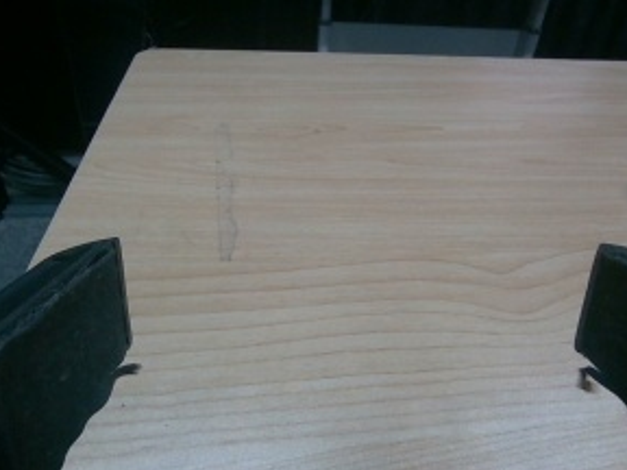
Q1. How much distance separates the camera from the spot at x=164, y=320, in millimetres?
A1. It's 174 mm away.

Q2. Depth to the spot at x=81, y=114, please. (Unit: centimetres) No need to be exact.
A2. It's roughly 102 cm from the lens.

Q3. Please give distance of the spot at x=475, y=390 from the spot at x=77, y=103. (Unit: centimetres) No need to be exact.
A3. 108 cm or so.

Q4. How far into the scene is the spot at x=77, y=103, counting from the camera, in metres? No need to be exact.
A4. 1.01 m or so.

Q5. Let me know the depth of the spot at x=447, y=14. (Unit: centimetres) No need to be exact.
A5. Somewhere near 92 cm.

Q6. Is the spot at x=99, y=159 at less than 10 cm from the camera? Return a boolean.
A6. False

